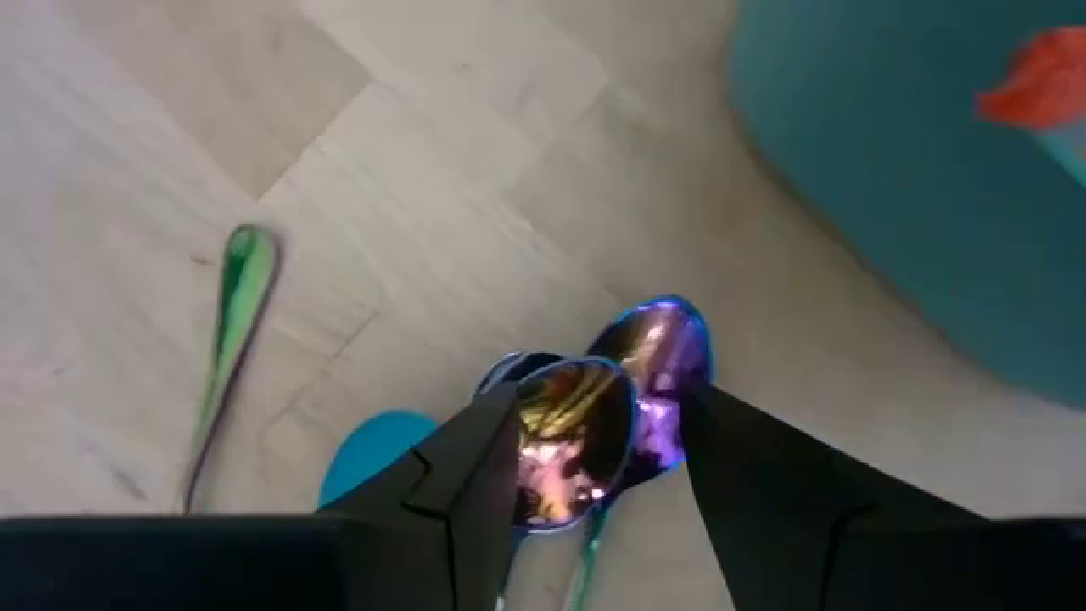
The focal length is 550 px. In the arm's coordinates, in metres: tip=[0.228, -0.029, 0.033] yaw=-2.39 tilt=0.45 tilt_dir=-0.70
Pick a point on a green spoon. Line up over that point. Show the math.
Green spoon: at (229, 323)
Spot straight below the gripper: (596, 395)
Error right in the image ≈ -0.100 m
Error up in the image ≈ 0.018 m
Image right, in the arm's axes = (cos(yaw), sin(yaw)) = (cos(-2.39), sin(-2.39)) = (-0.731, -0.683)
Image up, in the arm's axes = (-sin(yaw), cos(yaw)) = (0.683, -0.731)
Move = error right × image right + error up × image up = -0.100 × (-0.731, -0.683) + 0.018 × (0.683, -0.731) = (0.085, 0.055) m
New position = tip + move = (0.228, -0.029) + (0.085, 0.055) = (0.313, 0.026) m
Length of the move = √(0.085² + 0.055²) = 0.101 m
Lined up before the move (within 0.02 m)? 0.101 ≥ 0.02, so no
